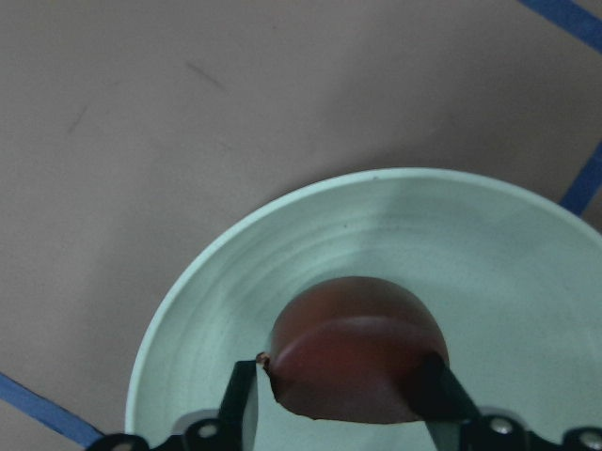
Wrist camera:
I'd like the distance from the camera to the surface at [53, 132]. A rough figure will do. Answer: 17 centimeters.
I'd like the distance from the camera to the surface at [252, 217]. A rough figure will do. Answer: 14 centimeters.
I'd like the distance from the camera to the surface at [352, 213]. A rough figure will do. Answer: 16 centimeters.
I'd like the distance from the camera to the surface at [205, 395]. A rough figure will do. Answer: 17 centimeters.
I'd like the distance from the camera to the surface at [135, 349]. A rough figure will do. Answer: 18 centimeters.
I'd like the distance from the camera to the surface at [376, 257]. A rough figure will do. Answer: 17 centimeters.
